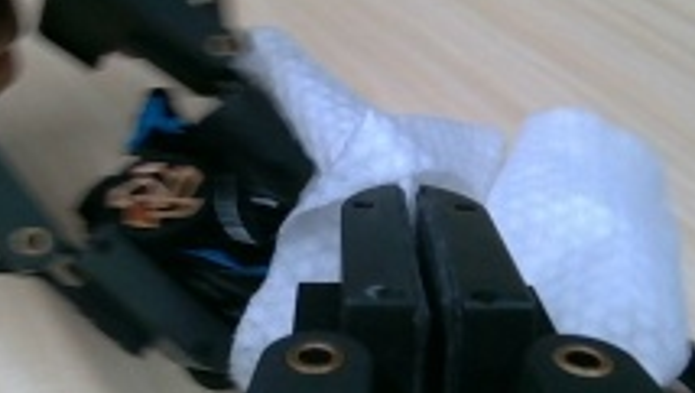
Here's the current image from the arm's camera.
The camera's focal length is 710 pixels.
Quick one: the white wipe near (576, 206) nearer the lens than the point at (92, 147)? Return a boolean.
true

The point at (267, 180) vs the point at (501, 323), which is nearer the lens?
Closer: the point at (501, 323)

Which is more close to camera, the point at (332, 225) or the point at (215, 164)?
The nearer one is the point at (332, 225).

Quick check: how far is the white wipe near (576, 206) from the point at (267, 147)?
I get 0.059m.

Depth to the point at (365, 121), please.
0.117m or so.

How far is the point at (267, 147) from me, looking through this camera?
I'd estimate 0.138m.

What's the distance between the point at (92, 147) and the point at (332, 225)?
Close to 0.153m.

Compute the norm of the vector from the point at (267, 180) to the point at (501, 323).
Around 0.077m, point to point.

